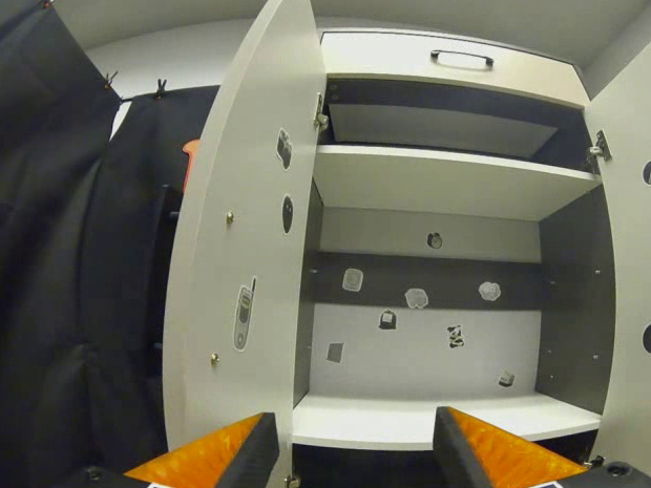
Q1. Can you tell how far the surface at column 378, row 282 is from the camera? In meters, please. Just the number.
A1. 0.620

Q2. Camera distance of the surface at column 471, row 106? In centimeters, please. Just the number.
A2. 51.1

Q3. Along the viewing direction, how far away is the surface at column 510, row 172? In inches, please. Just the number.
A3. 17.3

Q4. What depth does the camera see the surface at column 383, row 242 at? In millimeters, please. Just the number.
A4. 633

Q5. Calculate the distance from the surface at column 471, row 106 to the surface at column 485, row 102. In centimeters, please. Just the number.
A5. 2.9

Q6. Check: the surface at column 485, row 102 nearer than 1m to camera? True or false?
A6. True.

